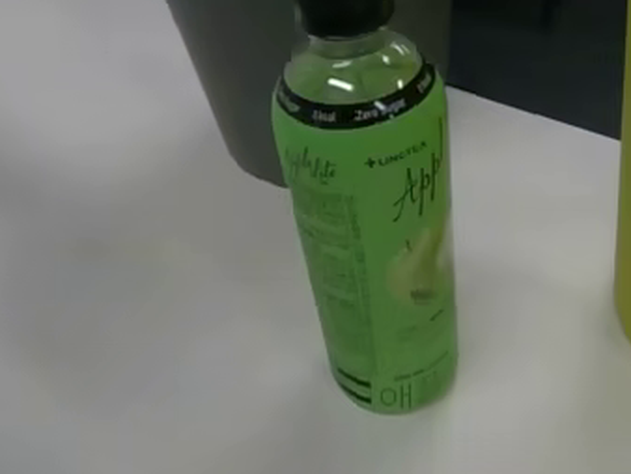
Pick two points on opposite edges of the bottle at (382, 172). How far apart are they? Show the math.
True span ≈ 6.0 cm
Edges: (283, 177), (449, 169)
Span in pixels = √((449 - 283)² + (177 - 169)²) = 166 px
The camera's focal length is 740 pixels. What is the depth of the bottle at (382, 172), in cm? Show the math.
Depth = focal length · true span / span in pixels = 740 · 6.0 / 166 = 26.7 cm
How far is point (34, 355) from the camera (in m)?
0.40
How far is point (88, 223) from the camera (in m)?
0.48
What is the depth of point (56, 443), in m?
0.36
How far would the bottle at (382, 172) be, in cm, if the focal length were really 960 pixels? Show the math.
Depth = focal length · true span / span in pixels = 960 · 6.0 / 166 = 34.7 cm
